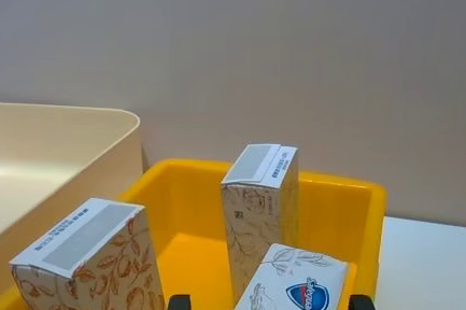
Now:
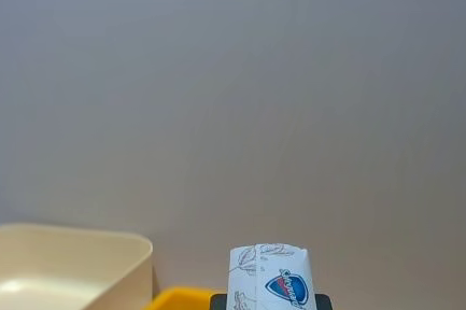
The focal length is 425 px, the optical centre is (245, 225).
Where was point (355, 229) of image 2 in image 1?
[371, 88]
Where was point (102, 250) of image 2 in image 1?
[83, 126]
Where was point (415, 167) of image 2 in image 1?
[449, 5]
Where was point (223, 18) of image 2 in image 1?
out of view
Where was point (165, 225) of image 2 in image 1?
[151, 94]
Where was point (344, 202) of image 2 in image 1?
[361, 55]
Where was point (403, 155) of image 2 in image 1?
out of view
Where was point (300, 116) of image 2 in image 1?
out of view
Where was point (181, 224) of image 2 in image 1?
[170, 92]
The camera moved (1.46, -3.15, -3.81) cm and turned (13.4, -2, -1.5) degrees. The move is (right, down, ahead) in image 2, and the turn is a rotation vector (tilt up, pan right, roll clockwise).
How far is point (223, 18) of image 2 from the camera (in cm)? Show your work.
Match in image 1: out of view, so can't triangulate
Depth ≈ 37.7 cm
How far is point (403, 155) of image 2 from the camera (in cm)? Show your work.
Match in image 1: out of view, so can't triangulate
Depth ≈ 36.4 cm
